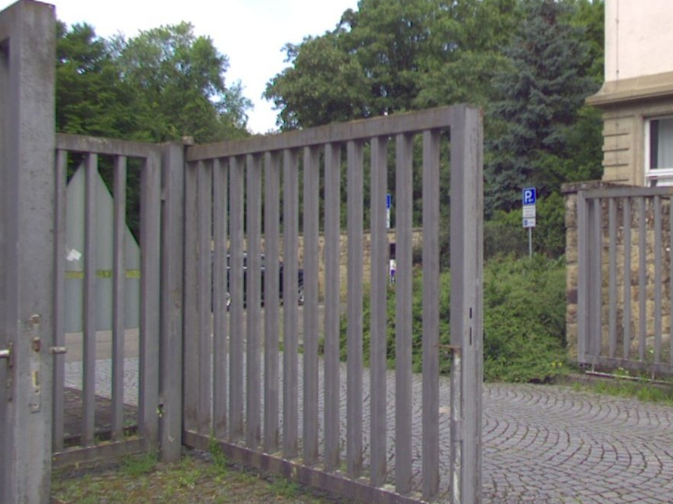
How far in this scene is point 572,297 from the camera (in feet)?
36.8

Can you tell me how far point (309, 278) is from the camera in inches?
180

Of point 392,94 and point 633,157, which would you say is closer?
point 633,157

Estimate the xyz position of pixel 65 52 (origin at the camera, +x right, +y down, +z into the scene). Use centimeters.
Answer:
(-82, -60, 245)

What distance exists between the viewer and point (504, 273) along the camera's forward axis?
1281 cm

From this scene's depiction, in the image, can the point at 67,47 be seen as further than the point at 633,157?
No

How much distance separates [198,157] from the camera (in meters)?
5.44

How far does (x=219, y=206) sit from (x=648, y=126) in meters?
13.0

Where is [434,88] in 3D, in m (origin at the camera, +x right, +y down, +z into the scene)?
(5.22, -8.41, 39.54)

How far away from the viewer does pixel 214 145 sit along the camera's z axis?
17.5 feet

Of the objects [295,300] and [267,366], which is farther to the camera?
[267,366]

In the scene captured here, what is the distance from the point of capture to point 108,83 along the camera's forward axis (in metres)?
56.7

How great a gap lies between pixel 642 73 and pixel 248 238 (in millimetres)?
13295

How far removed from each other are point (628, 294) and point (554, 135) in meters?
15.3

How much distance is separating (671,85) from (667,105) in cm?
48

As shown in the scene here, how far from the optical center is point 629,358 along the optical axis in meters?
8.58

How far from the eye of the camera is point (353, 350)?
11.6 metres

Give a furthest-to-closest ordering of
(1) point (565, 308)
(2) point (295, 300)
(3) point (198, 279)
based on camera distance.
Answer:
(1) point (565, 308), (3) point (198, 279), (2) point (295, 300)

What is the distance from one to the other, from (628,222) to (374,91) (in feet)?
156

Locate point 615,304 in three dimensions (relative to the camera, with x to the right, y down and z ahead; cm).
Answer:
(358, 66, 936)

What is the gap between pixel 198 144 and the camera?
567 cm

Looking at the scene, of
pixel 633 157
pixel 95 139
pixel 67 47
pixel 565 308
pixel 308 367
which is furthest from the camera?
pixel 95 139

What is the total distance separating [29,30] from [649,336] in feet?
30.8
